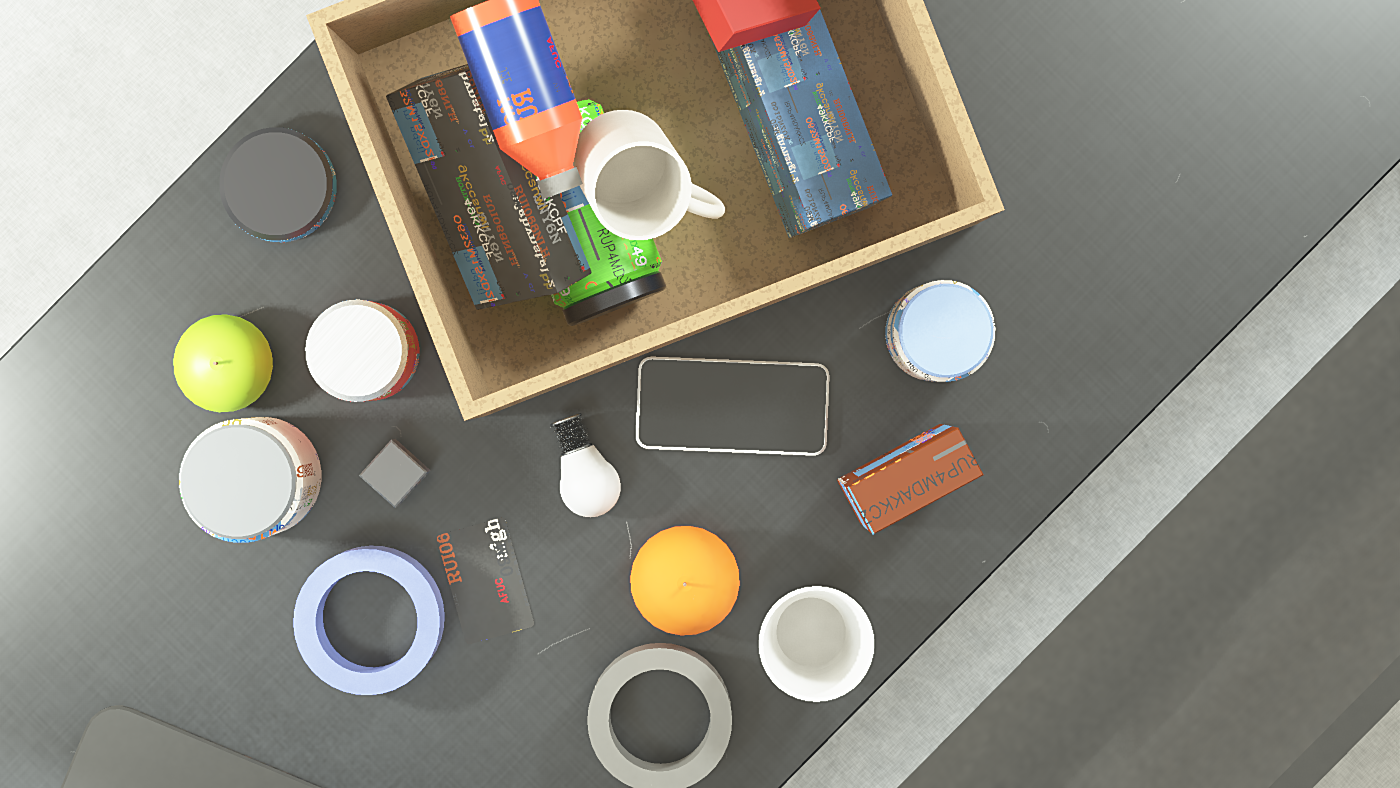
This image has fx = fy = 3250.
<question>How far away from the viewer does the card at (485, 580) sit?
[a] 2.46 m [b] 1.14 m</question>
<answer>[a]</answer>
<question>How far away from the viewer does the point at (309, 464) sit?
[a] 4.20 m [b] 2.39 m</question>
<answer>[b]</answer>
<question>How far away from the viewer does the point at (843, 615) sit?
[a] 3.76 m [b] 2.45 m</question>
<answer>[b]</answer>
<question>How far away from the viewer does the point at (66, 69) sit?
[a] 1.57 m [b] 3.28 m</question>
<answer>[b]</answer>
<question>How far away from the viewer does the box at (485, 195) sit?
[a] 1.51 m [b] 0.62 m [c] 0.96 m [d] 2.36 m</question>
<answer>[d]</answer>
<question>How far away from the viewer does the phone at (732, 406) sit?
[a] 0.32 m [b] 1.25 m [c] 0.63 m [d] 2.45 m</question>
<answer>[d]</answer>
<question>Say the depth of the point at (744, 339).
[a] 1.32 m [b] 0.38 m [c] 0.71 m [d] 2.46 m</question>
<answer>[d]</answer>
